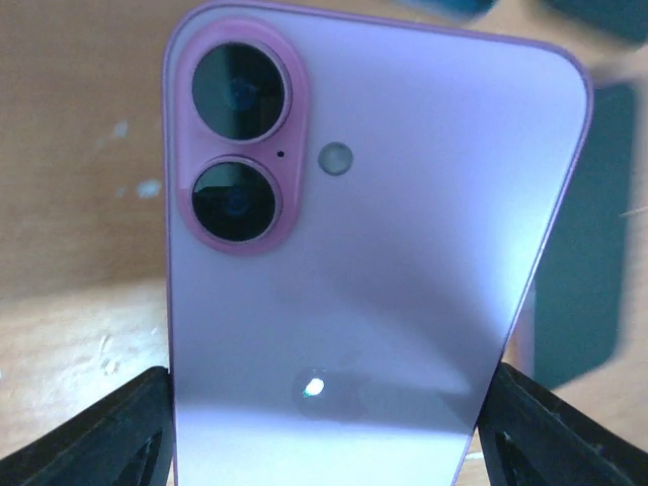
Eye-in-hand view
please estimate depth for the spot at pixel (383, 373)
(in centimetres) 8.4
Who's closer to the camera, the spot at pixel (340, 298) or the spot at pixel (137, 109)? spot at pixel (340, 298)
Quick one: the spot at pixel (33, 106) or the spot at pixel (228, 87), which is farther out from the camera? spot at pixel (33, 106)
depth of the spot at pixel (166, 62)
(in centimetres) 6.2
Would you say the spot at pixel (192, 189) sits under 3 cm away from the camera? no
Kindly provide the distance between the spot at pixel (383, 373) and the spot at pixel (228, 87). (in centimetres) 6.3
